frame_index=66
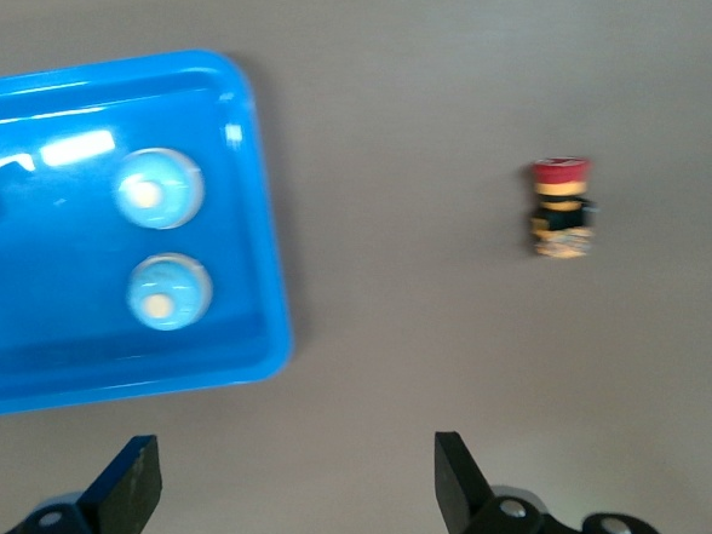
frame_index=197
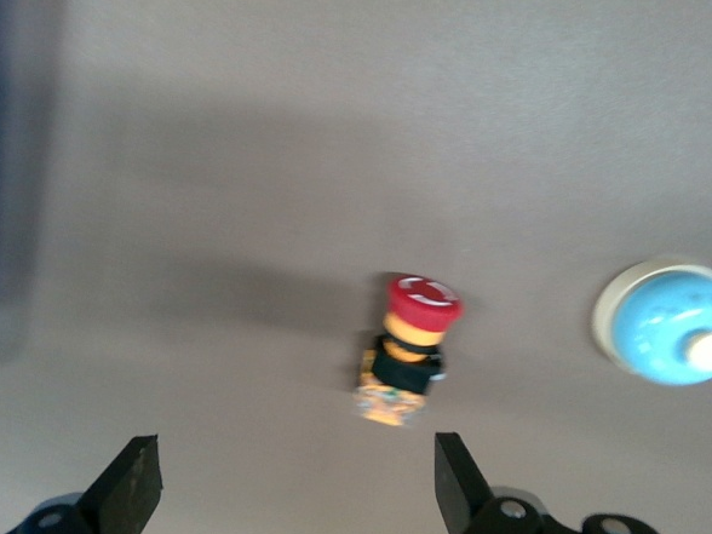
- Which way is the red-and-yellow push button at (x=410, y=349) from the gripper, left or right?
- Right.
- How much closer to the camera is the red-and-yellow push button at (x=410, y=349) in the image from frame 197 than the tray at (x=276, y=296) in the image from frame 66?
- 13.9 cm.
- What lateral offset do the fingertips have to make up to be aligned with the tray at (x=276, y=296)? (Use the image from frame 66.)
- 2.8 cm left.
